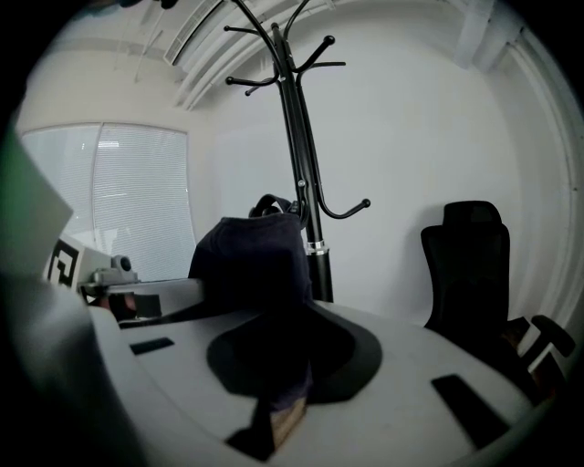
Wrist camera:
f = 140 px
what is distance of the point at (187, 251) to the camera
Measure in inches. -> 54.0 inches from the camera.
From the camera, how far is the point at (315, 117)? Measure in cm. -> Close to 79.6 centimeters.
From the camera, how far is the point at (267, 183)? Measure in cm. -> Somewhere near 111.6 centimeters.
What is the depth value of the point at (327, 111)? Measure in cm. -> About 74.7 centimeters from the camera.
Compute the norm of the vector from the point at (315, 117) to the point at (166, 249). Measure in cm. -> Roughly 190.5 centimeters in a straight line.
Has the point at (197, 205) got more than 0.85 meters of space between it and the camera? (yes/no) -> Yes.
